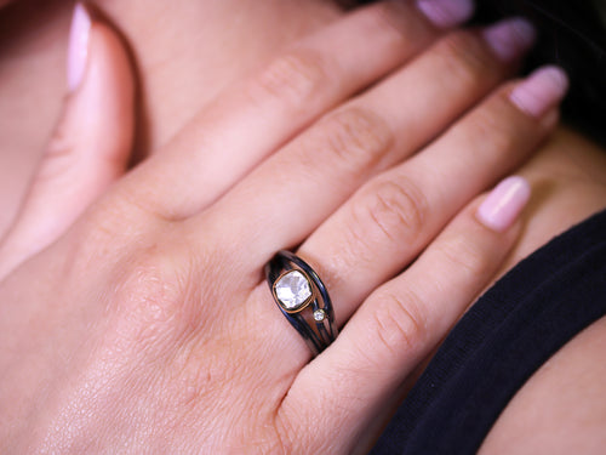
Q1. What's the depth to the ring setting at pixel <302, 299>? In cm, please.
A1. 12.7 centimetres

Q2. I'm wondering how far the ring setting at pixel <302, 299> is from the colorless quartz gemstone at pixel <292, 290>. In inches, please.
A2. 0.1 inches

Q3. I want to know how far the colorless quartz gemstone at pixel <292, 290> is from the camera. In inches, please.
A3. 5.0 inches

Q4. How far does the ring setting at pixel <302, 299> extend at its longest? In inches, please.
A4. 0.8 inches

